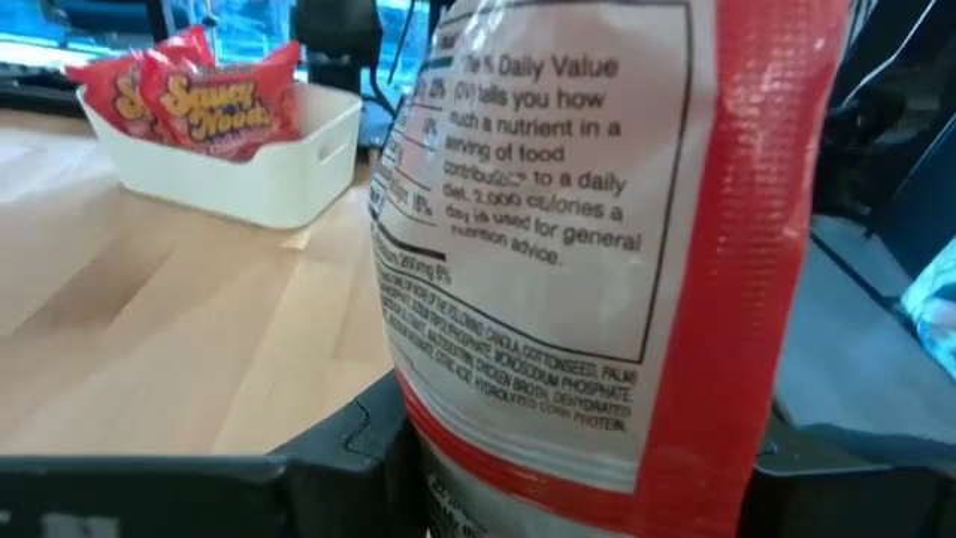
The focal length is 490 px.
In the image, the sideways direction away from the red-orange packet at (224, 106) for the gripper is right.
Shifting the red-orange packet at (224, 106) onto where the white tray at (271, 192) is means going, along the camera's axes, 4.1 centimetres right, 7.1 centimetres down and 0.5 centimetres back.
